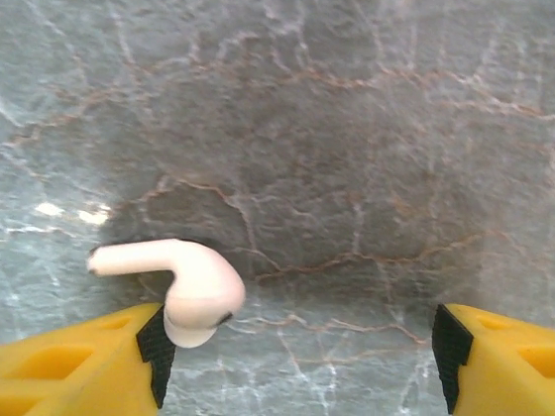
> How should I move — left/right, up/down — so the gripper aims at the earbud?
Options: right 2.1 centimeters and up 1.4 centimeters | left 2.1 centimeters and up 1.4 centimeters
left 2.1 centimeters and up 1.4 centimeters
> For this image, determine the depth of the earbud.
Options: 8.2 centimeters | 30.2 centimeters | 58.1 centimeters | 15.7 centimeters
8.2 centimeters
